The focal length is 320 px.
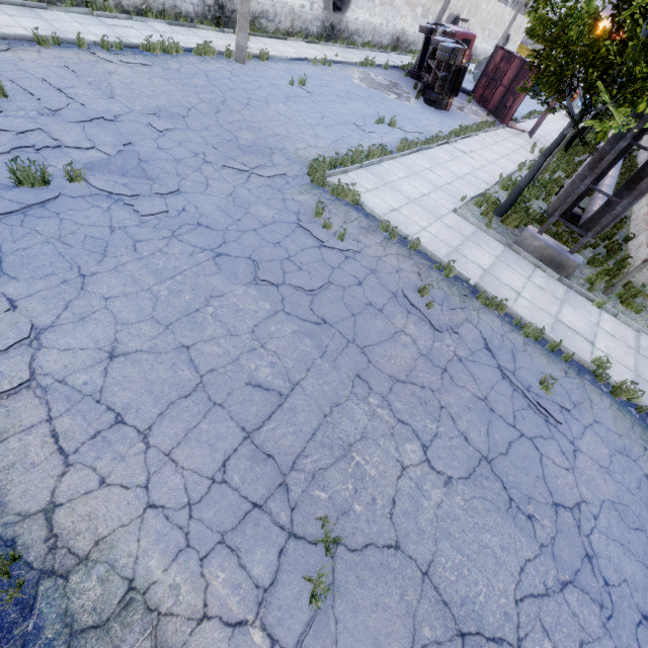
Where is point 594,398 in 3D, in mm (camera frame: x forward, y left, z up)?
(6516, -5447, -1497)

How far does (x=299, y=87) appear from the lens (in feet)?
45.7

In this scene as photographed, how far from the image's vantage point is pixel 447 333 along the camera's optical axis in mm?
6488

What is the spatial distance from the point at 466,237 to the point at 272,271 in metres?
6.25

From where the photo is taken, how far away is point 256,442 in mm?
4074

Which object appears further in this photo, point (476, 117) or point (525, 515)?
point (476, 117)

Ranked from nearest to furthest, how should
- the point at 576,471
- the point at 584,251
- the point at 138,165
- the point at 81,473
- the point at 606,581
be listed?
the point at 81,473 → the point at 606,581 → the point at 576,471 → the point at 138,165 → the point at 584,251

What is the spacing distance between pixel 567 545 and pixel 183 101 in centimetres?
1346

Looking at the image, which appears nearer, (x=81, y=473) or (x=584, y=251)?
(x=81, y=473)

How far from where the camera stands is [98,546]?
310 cm

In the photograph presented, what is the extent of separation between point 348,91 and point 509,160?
8.64m

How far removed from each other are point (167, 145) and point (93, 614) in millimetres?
8842

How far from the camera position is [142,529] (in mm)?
3270

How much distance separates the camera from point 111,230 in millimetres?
5699

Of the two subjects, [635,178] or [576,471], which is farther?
[635,178]

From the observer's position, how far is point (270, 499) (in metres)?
3.76

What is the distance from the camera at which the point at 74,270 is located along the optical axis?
4957 millimetres

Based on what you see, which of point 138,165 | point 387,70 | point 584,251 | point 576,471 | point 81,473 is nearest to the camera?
point 81,473

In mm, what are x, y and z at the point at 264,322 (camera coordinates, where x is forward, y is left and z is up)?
(5367, 981, 25)

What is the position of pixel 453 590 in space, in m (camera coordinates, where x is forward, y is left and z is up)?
(3.70, -1.47, -3.04)

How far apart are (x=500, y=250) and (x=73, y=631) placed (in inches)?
434

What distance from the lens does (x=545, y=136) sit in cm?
2289

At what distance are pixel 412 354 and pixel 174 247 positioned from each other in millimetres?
4720
